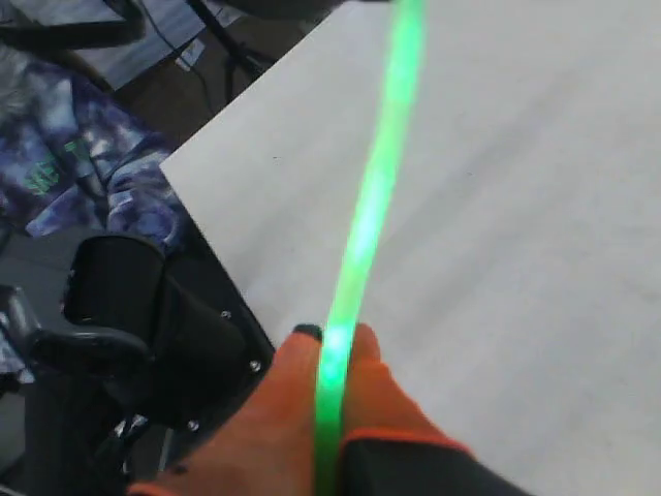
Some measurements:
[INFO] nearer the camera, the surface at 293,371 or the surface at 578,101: The surface at 293,371
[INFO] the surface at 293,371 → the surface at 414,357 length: 312 mm
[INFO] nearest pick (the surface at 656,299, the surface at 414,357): The surface at 656,299
